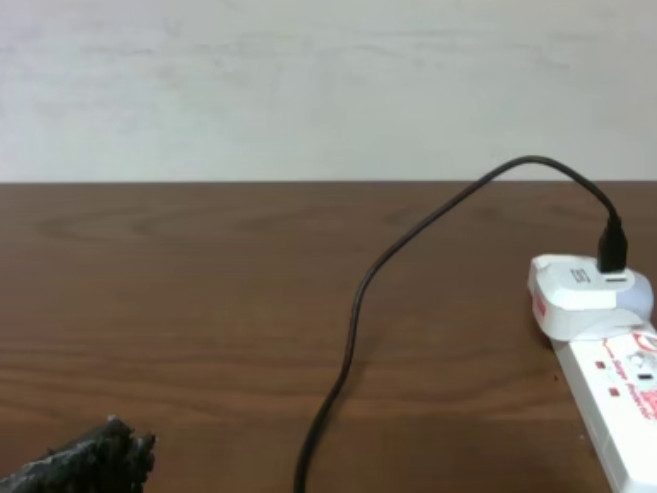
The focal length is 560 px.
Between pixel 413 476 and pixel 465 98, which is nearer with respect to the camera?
pixel 413 476

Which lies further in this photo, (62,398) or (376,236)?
(376,236)

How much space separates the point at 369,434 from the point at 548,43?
430mm

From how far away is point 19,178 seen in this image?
2.160 ft

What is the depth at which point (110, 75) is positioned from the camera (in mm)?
594

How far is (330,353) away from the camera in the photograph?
37.1 centimetres

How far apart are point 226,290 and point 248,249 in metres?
0.065

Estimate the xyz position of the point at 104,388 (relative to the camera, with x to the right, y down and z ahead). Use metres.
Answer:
(-0.137, 0.088, 0.360)

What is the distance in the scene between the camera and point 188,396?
34.7 centimetres

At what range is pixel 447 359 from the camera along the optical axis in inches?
14.03

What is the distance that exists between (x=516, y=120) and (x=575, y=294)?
0.961 ft

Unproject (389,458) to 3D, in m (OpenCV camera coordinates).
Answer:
(0.033, 0.114, 0.292)

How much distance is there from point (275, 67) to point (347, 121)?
89mm

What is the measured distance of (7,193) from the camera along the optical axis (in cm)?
63.9

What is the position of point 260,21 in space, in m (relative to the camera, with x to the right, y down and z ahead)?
(-0.064, -0.217, 0.555)

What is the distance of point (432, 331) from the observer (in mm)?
383

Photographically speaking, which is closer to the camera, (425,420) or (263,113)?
(425,420)

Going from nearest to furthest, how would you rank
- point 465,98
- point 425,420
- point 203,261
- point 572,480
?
1. point 572,480
2. point 425,420
3. point 203,261
4. point 465,98

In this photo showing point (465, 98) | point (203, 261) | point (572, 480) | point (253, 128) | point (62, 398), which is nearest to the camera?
point (572, 480)

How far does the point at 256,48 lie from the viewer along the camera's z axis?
567mm

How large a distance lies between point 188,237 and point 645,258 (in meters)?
0.409

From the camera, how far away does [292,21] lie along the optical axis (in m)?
0.551

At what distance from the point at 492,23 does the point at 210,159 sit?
12.83 inches
